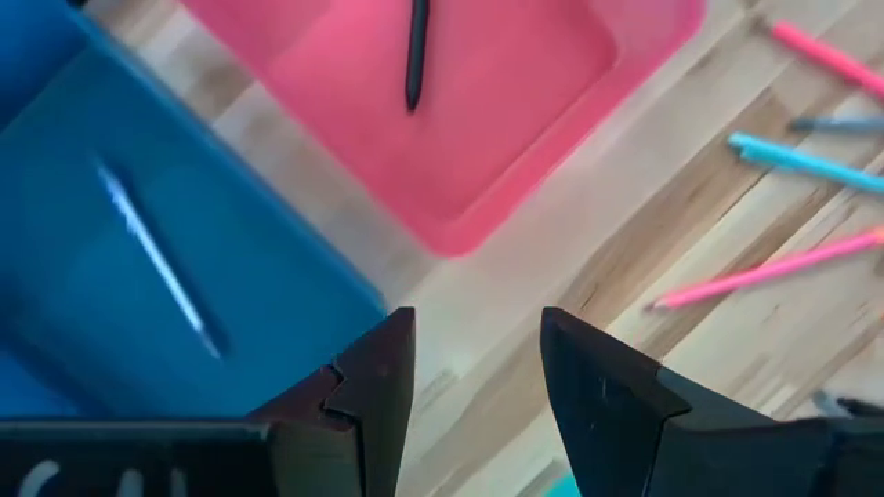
To nest the pink pencil @ <799, 262> onto the black pen @ <416, 80>, which horizontal direction must the pink pencil @ <799, 262> move as the camera sees it: right or left?
left
In the camera view, does sliding the black pen @ <416, 80> toward the pink pencil @ <799, 262> mean moving it right or left?
right
If you spun the picture half a turn, which of the black pen @ <416, 80> or the pink pencil @ <799, 262> would sit lower in the frame?
the black pen
